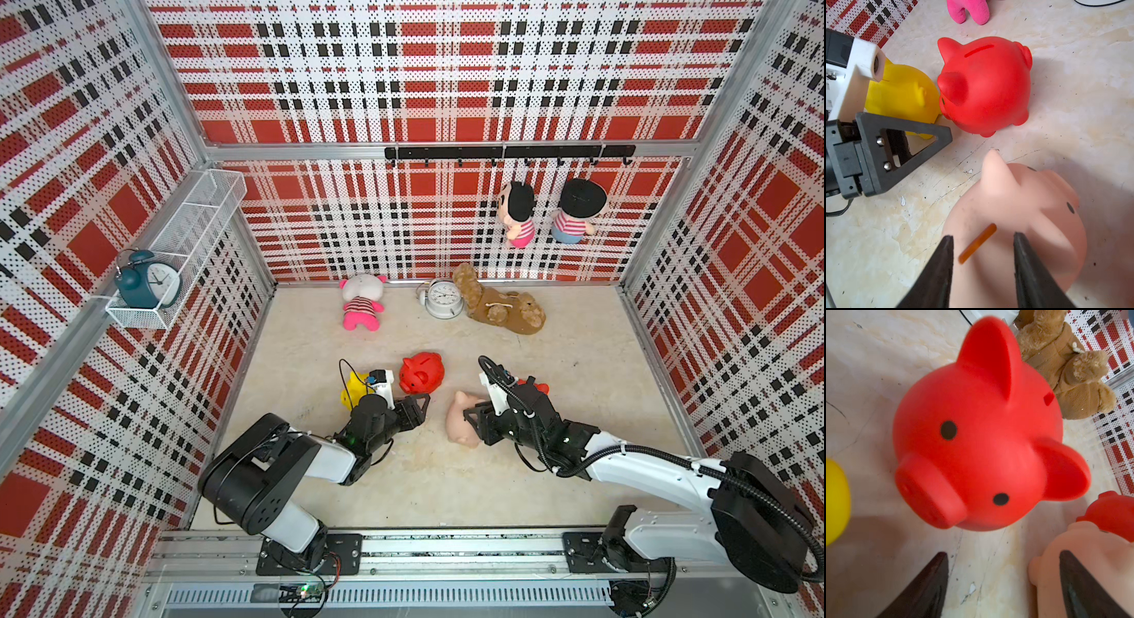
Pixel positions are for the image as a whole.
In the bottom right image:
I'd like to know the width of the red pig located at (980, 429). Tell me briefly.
Around 92 mm, I'd say.
